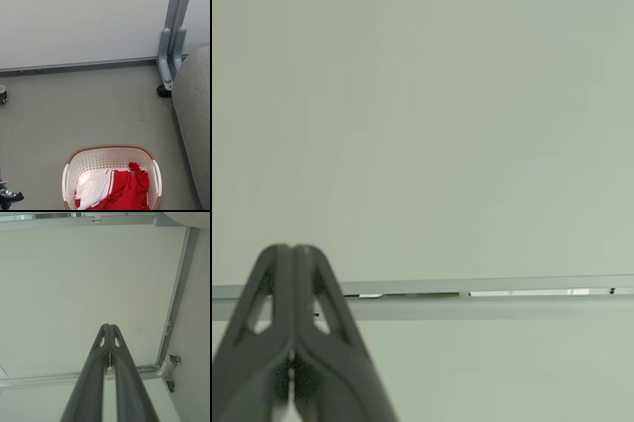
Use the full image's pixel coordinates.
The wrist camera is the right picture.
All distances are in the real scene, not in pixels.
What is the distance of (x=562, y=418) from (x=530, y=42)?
722 mm

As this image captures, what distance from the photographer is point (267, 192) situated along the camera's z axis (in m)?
0.78

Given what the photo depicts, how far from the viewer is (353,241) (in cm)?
85.1

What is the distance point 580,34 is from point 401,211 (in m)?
0.31

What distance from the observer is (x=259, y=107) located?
71.4cm

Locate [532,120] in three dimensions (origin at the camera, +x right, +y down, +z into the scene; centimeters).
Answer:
(13.7, -11.7, 78.9)

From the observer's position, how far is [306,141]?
75.0 centimetres

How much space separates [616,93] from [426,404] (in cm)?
62.1

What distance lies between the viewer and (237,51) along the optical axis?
670 mm

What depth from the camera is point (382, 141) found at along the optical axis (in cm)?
77.1

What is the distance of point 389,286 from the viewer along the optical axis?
905 millimetres

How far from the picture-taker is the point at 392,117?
0.75 metres

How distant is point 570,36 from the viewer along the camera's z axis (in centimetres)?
73.7

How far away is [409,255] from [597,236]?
272mm

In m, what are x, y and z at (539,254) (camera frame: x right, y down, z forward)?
(0.170, 0.066, 0.913)

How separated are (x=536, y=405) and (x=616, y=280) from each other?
295 millimetres

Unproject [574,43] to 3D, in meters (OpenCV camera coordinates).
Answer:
(0.176, -0.201, 0.743)
